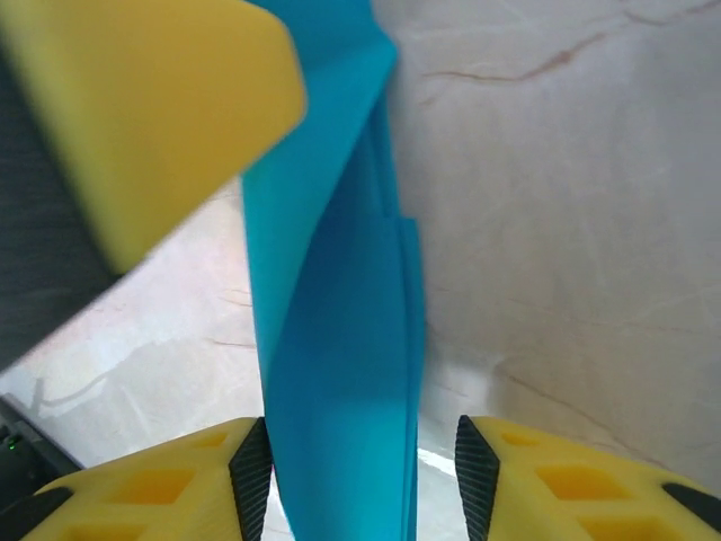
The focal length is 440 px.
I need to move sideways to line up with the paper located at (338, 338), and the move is 0.6 cm left.
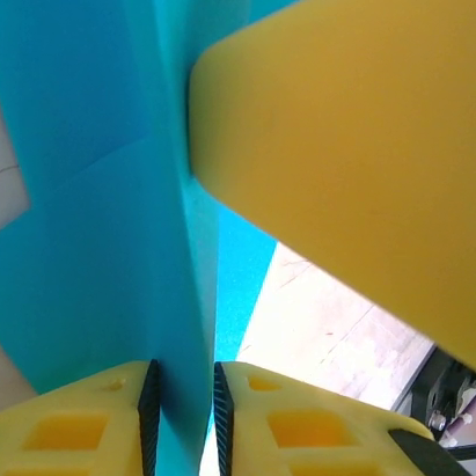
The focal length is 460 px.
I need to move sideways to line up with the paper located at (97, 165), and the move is 1.5 cm left.
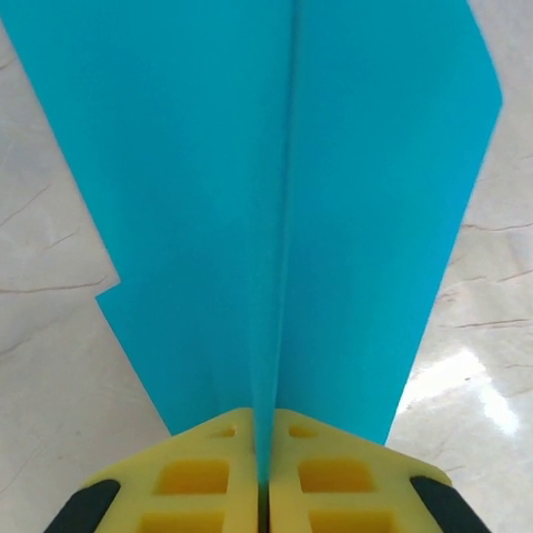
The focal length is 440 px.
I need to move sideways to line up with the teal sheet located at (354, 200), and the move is 2.1 cm right.
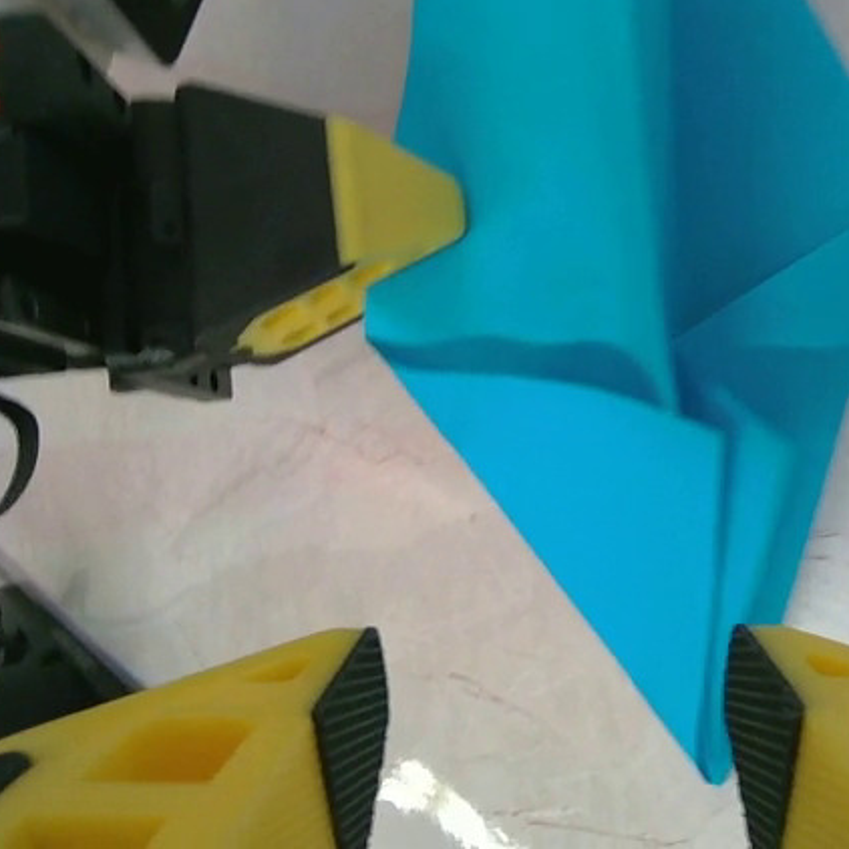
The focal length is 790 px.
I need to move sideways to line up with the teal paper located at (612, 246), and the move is 1.5 cm right.
